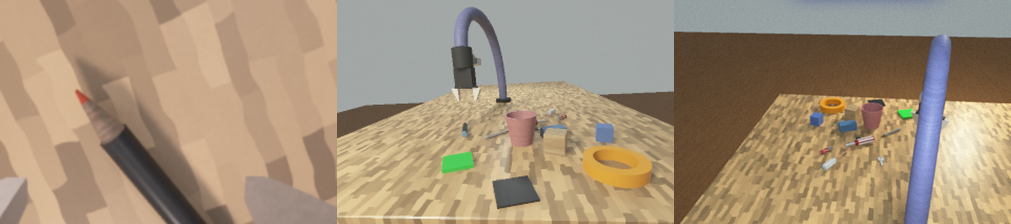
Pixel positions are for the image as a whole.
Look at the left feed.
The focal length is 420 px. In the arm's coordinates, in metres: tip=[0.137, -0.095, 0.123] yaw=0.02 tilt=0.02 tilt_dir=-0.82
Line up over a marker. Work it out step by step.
Marker: at (151, 180)
Going straight down, the gripper lands at: (133, 102)
Gap right in the image ≈ 0.008 m
Gap up in the image ≈ -0.036 m
Image right, in the arm's axes = (cos(yaw), sin(yaw)) = (cos(0.02), sin(0.02)) = (1.000, 0.020)
Image up, in the arm's axes = (-sin(yaw), cos(yaw)) = (-0.020, 1.000)
Move = gap right × image right + gap up × image up = 0.008 × (1.000, 0.020) + (-0.036) × (-0.020, 1.000) = (0.009, -0.036) m
New position = tip + move = (0.137, -0.095) + (0.009, -0.036) = (0.146, -0.131) m
Distance to move = √(0.009² + (-0.036)²) = 0.037 m
Lined up before the move (within 0.02 m)? 0.037 ≥ 0.02, so no
